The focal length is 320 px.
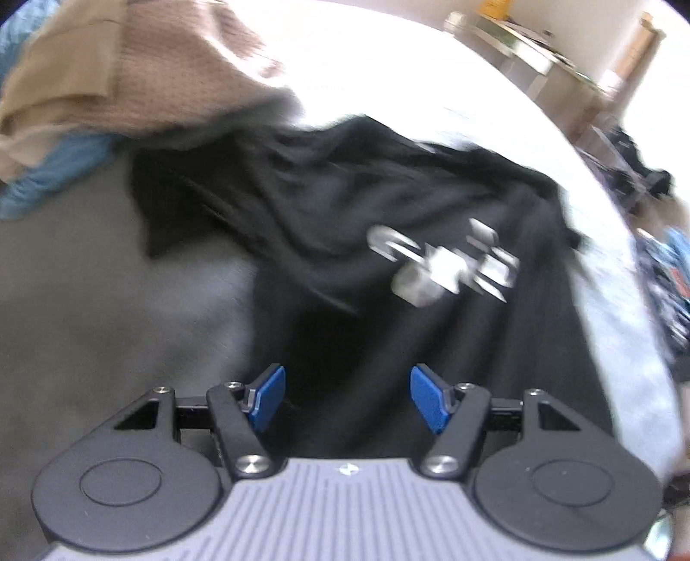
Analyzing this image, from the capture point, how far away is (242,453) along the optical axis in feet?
0.20

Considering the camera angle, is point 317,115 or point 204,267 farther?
point 317,115

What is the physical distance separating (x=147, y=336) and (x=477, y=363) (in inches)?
10.20

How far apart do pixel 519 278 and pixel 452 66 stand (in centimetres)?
76.9

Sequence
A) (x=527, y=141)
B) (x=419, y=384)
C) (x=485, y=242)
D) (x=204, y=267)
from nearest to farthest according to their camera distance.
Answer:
(x=419, y=384), (x=204, y=267), (x=485, y=242), (x=527, y=141)

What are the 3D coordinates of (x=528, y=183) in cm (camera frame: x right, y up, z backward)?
(27.0, 16.9, -40.5)

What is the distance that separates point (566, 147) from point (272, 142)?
828 millimetres

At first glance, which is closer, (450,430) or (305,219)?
(450,430)

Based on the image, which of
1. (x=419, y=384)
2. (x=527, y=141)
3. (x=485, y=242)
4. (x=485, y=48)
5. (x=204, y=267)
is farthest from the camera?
(x=485, y=48)

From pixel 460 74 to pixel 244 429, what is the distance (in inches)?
37.54

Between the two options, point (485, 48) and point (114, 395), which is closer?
point (114, 395)

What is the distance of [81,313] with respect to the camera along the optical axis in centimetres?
19.0

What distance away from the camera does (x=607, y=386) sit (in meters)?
0.28

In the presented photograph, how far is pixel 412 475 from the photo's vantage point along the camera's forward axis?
57 millimetres

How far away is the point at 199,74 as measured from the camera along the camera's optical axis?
0.882ft

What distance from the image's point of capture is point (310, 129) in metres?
0.36

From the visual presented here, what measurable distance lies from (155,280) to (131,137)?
216mm

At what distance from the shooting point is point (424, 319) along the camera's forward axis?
0.819 ft

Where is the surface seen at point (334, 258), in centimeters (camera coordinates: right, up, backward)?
(-1.1, 3.0, -25.7)

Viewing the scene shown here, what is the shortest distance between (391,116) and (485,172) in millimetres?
167

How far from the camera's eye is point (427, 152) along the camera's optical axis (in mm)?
383

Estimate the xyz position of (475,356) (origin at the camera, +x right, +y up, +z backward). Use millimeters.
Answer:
(106, -51, -251)

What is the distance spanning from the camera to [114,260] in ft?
0.72
